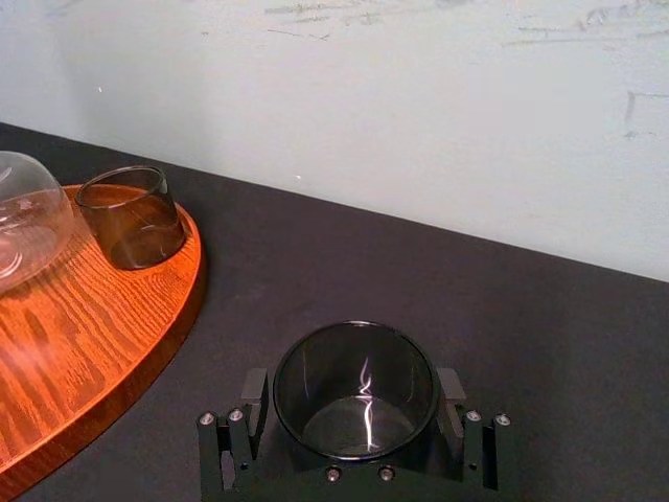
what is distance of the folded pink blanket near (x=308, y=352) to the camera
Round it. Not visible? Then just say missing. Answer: missing
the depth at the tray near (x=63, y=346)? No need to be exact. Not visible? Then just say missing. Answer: 271 millimetres
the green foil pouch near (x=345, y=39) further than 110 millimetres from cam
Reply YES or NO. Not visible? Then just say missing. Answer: missing
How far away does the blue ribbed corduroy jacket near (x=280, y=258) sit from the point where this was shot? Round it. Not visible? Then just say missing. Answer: missing
